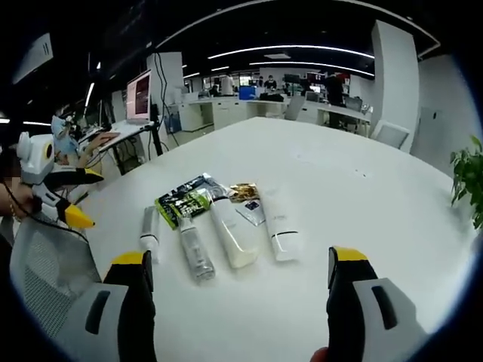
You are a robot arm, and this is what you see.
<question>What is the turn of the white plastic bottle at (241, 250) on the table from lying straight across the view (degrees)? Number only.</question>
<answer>69</answer>
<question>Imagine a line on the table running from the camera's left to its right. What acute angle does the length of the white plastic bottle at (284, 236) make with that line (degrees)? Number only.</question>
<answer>88</answer>
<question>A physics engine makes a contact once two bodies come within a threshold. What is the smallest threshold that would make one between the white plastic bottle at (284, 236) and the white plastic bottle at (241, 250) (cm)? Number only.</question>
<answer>2</answer>
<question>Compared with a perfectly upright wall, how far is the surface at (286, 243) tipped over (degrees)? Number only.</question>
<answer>85</answer>
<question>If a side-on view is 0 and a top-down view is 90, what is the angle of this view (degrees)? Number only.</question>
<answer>33</answer>
